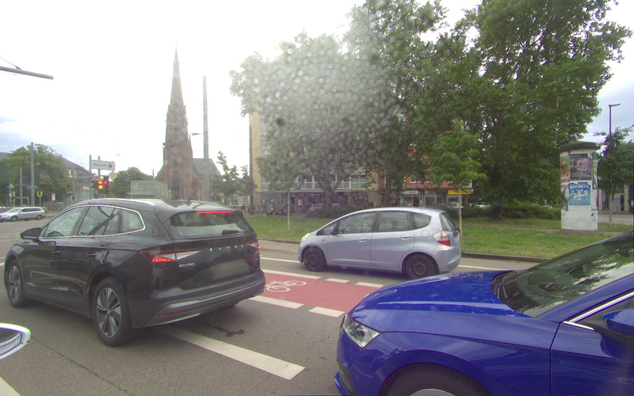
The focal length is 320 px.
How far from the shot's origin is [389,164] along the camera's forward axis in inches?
1217

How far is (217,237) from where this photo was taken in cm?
373

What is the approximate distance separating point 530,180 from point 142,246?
25.5m

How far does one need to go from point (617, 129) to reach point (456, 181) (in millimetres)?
13543

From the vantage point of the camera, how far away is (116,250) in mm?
3587

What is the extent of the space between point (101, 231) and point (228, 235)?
4.76 feet

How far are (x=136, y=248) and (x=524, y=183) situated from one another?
26.9 meters

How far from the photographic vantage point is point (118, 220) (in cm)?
390

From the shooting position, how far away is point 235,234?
402cm

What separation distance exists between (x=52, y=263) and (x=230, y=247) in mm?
2545

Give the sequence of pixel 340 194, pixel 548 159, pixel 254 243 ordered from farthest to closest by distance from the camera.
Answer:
1. pixel 340 194
2. pixel 548 159
3. pixel 254 243

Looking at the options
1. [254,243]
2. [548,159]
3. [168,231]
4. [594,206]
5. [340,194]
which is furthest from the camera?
[340,194]

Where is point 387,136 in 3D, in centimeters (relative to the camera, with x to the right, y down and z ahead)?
(660, -614, 3052)

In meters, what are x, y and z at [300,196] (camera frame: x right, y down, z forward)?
(-2.71, -1.17, 51.14)

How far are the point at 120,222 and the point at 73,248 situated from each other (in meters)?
0.77

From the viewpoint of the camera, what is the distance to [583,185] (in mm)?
14783

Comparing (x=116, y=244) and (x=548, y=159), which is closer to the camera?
(x=116, y=244)

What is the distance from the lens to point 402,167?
34705 mm

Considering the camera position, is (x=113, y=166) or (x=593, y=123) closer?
(x=113, y=166)

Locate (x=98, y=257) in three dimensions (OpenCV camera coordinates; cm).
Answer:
(-244, 58, 362)

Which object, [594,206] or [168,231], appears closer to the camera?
[168,231]

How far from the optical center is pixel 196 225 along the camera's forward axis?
3.62 metres

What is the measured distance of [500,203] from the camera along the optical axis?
2431 centimetres
